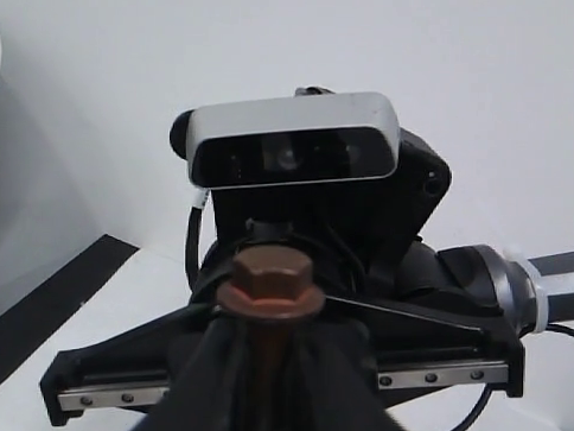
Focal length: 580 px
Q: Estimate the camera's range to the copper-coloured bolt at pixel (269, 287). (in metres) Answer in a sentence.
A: Looking through the camera, the copper-coloured bolt at pixel (269, 287) is about 0.096 meters away.
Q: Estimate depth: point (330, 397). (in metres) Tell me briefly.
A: Point (330, 397) is at a depth of 0.088 meters.
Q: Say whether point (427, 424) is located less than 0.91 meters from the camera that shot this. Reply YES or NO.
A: YES
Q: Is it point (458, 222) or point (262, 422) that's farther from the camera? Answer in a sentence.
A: Of point (458, 222) and point (262, 422), the more remote from the camera is point (458, 222).
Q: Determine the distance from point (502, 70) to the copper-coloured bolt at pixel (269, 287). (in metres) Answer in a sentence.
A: The vector from point (502, 70) to the copper-coloured bolt at pixel (269, 287) has a length of 0.535 meters.
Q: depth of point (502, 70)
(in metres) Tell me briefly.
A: The depth at point (502, 70) is 0.567 meters.
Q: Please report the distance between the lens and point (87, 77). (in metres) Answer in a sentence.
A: Relative to the camera, point (87, 77) sits at a depth of 0.657 meters.
